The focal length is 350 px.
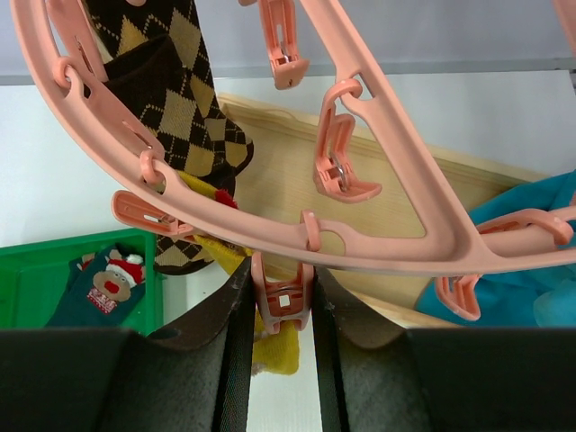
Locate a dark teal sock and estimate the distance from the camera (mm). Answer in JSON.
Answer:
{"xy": [109, 288], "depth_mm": 472}

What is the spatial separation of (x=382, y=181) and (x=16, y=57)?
2.112 ft

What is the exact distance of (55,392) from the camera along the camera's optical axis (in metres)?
0.031

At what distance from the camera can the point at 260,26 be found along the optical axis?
534 mm

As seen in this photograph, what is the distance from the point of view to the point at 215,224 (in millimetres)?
111

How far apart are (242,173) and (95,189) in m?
0.233

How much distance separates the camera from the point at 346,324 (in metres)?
0.079

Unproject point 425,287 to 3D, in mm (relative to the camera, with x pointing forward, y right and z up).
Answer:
(462, 182, -93)

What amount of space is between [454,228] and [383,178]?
0.424 metres

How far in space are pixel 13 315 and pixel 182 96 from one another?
43.8cm

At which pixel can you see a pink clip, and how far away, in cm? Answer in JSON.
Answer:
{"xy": [281, 305], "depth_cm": 13.2}

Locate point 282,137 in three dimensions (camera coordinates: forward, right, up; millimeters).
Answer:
(544, -7, 123)

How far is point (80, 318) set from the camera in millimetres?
468

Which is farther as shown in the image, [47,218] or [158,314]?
[47,218]

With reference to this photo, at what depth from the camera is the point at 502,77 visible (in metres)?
0.563

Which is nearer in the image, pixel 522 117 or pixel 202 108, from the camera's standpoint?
pixel 202 108

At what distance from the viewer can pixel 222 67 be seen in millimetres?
606

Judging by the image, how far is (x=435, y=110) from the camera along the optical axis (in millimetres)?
552
